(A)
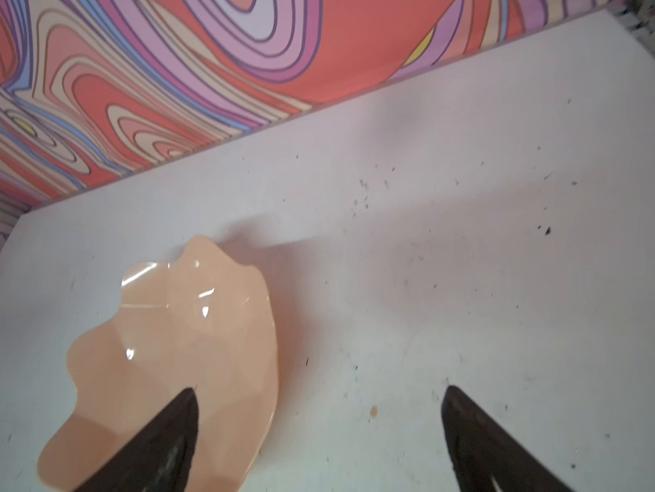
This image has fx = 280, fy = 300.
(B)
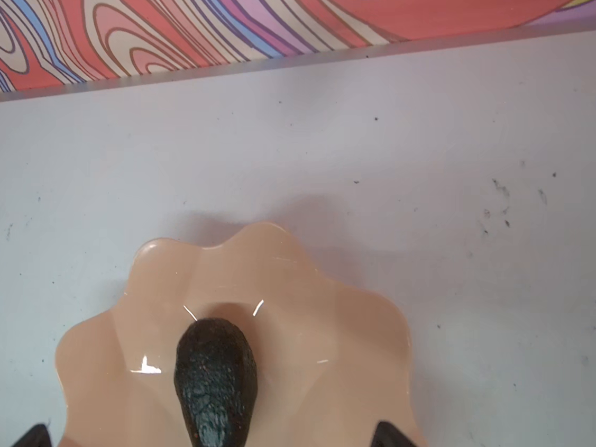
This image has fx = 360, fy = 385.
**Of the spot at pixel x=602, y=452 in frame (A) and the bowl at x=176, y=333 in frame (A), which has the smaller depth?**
Comparing the spot at pixel x=602, y=452 in frame (A) and the bowl at x=176, y=333 in frame (A), the smaller distance from the camera belongs to the spot at pixel x=602, y=452 in frame (A).

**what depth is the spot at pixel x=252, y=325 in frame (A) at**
The camera sees the spot at pixel x=252, y=325 in frame (A) at a depth of 0.278 m.

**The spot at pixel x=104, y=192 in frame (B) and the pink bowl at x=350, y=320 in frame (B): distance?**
Taking depth into account, the spot at pixel x=104, y=192 in frame (B) and the pink bowl at x=350, y=320 in frame (B) are 0.294 m apart.

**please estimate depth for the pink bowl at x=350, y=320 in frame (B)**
The pink bowl at x=350, y=320 in frame (B) sits 0.249 m from the camera.

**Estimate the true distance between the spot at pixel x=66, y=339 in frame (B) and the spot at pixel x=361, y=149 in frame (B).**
Straight-line distance, the spot at pixel x=66, y=339 in frame (B) to the spot at pixel x=361, y=149 in frame (B): 0.303 m.

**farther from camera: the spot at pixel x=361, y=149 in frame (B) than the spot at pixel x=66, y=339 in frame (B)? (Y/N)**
Y.

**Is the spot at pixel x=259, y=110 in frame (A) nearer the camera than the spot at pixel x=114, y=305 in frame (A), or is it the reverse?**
Looking at the spot at pixel x=259, y=110 in frame (A) and the spot at pixel x=114, y=305 in frame (A), the camera sits closer to the spot at pixel x=114, y=305 in frame (A).

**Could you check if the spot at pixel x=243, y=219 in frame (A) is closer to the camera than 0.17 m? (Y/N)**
N.

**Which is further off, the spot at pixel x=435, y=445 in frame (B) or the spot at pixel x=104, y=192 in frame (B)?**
Checking the spot at pixel x=435, y=445 in frame (B) against the spot at pixel x=104, y=192 in frame (B), the farther from the camera turns out to be the spot at pixel x=104, y=192 in frame (B).

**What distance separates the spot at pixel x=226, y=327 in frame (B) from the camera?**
The distance from the camera to the spot at pixel x=226, y=327 in frame (B) is 0.248 m.

